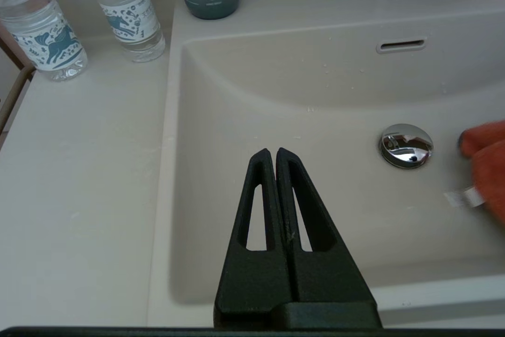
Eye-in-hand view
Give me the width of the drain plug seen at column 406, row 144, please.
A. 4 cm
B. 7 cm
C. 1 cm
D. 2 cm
B

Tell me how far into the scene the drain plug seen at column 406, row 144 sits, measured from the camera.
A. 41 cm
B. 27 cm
A

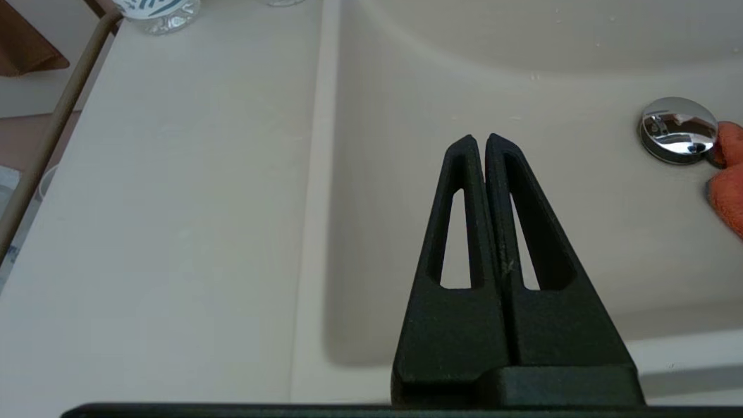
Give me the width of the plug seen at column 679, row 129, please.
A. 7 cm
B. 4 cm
A

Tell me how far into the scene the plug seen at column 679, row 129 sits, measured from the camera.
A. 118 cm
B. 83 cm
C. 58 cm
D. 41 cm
D

